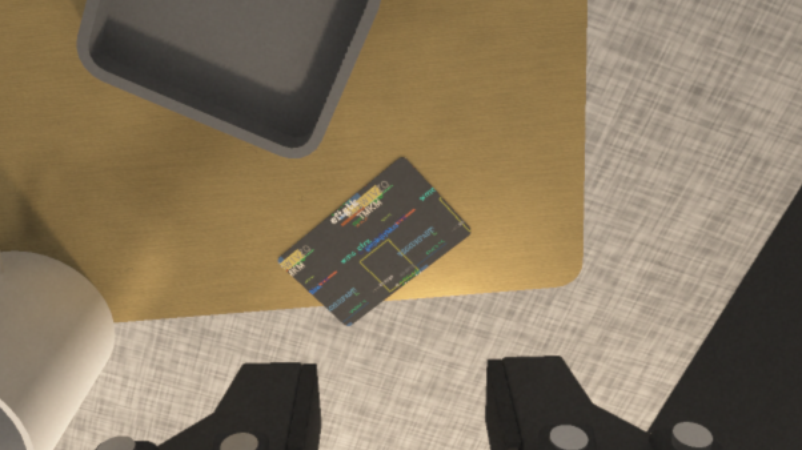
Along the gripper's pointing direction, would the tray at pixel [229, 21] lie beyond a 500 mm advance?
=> nope
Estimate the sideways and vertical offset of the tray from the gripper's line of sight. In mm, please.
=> 72 mm to the left and 18 mm up
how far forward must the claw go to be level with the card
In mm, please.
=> 238 mm
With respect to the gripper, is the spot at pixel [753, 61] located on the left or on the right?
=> right
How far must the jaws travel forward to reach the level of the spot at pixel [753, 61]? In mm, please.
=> 237 mm
